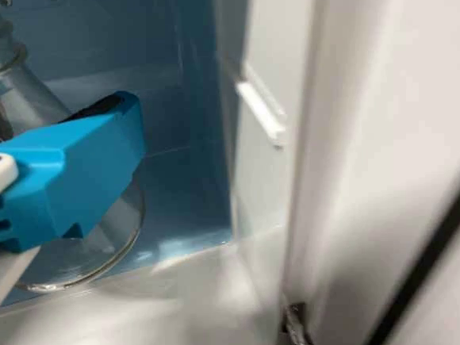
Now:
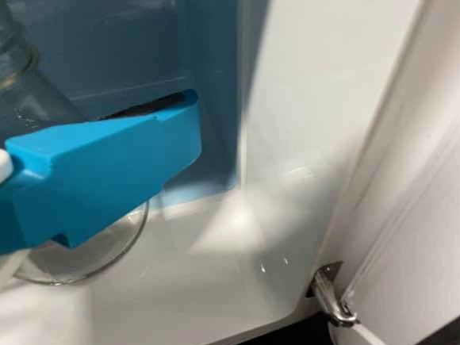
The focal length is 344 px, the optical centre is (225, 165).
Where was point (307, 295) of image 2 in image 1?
[283, 330]
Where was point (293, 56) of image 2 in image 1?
[254, 165]
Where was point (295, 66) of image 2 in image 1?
[256, 171]
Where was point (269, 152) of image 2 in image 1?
[249, 220]
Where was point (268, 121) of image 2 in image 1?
[246, 199]
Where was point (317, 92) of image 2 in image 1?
[268, 191]
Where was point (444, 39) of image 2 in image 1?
[320, 179]
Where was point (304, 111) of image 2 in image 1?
[264, 200]
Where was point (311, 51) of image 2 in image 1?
[262, 167]
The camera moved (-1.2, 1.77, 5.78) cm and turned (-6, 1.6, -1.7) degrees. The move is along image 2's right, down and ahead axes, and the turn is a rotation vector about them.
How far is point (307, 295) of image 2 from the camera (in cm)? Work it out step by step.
Same point in image 1: (283, 330)
Lens distortion: small
Corrected for the turn = (283, 330) rotated by (6, -1.6, 1.7) degrees = (267, 289)
Parallax in x = 267 - 307 = -40 px
Pixels from centre = 267 - 225 = 42 px
Depth = (focal length * move right - pixels from centre * move ahead) / parallax = (344 * (-1.2) - 42 * 5.78) / (-40) = (-412.8 - 242.76) / (-40) = -655.56 / (-40) = 16.4 cm
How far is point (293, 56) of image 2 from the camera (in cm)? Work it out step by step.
Same point in image 1: (254, 165)
Lens distortion: small
Corrected for the turn = (254, 165) rotated by (6, -1.6, 1.7) degrees = (245, 130)
Parallax in y = 130 - 56 = 74 px
Pixels from centre = 130 - 165 = -35 px
Depth = (focal length * move down - pixels from centre * move ahead) / parallax = (344 * 1.77 - (-35) * 5.78) / 74 = (608.88 - (-202.3)) / 74 = 811.18 / 74 = 11.0 cm
